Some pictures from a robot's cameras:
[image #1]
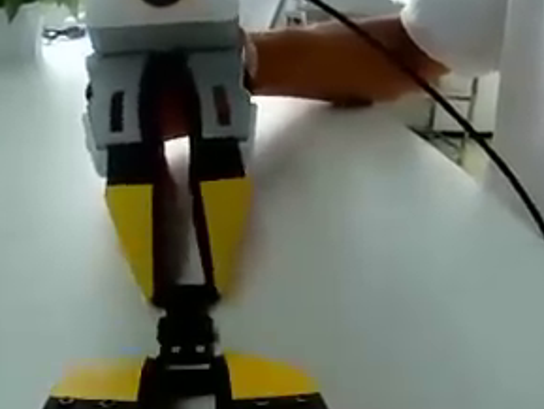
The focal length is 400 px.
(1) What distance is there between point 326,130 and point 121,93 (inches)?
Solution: ~8.6 inches
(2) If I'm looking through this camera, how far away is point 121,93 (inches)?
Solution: ~6.9 inches
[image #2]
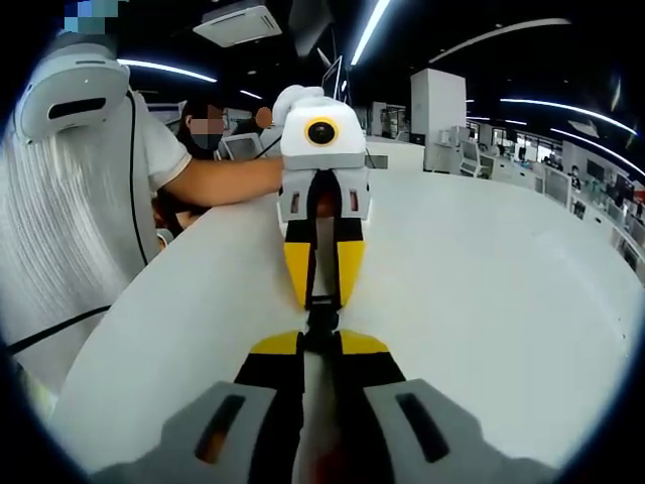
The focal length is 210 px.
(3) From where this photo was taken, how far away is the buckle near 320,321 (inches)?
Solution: ~5.4 inches
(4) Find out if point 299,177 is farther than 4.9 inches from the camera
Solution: yes
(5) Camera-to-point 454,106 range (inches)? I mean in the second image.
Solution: ~122.7 inches
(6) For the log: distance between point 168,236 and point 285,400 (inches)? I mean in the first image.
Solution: ~5.1 inches
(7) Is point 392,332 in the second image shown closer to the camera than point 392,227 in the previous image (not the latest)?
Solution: yes
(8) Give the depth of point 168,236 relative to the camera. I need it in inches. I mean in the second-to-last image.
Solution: ~7.9 inches
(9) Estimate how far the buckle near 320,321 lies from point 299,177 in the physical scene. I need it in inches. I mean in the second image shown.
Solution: ~4.8 inches
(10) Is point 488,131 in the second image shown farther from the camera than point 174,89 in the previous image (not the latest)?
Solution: yes
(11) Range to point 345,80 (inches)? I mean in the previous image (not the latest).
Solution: ~14.2 inches
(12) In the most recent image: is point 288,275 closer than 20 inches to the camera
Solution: yes
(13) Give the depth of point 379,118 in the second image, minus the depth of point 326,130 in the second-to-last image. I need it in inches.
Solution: 172.7 inches
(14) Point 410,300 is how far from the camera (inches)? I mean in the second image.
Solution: ~6.1 inches
